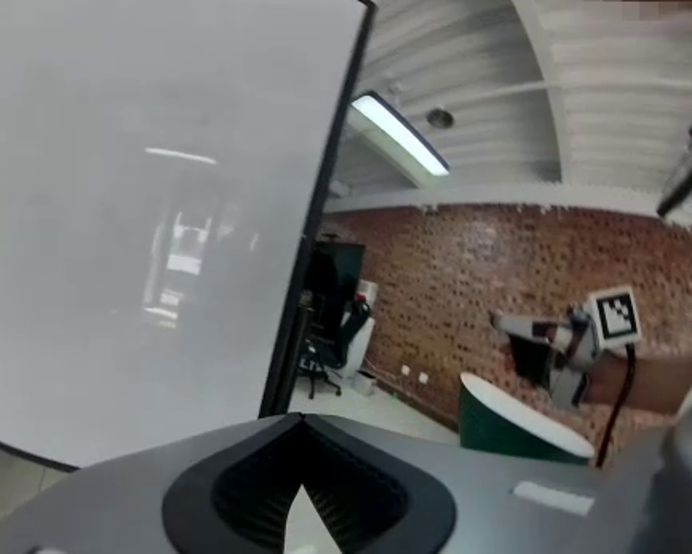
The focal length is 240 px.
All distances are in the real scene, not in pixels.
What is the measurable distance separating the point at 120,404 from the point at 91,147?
314 mm

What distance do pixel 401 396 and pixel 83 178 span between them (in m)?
3.019

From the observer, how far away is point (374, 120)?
1.680 metres

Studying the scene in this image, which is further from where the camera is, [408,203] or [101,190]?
[408,203]

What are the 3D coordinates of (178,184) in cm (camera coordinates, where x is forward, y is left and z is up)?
(21.7, 17.7, 10.7)

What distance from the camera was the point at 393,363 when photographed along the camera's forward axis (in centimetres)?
279.7

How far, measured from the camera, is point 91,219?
6.74 inches

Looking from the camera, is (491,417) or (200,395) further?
(491,417)

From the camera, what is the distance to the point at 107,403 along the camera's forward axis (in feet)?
0.587

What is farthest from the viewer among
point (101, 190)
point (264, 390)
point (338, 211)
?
point (338, 211)

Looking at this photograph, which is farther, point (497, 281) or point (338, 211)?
point (338, 211)

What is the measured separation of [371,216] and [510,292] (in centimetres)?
210.6

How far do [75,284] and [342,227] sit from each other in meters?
3.883

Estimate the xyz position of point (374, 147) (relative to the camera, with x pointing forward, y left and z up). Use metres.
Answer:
(2.430, -0.332, 1.345)

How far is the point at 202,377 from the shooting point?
23.9 centimetres

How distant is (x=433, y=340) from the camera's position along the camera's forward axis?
2542 mm

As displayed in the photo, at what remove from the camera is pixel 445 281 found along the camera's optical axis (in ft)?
8.570

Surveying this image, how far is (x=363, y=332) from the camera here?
2.889m

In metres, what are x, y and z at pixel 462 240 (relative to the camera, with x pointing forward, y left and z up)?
(2.563, -1.253, 0.401)

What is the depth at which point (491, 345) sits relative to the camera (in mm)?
2143

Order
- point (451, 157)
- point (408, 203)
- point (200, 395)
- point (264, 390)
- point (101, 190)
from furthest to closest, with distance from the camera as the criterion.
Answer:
point (408, 203)
point (451, 157)
point (264, 390)
point (200, 395)
point (101, 190)

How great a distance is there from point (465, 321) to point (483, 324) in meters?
0.179

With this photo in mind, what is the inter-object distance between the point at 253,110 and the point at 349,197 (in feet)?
12.920
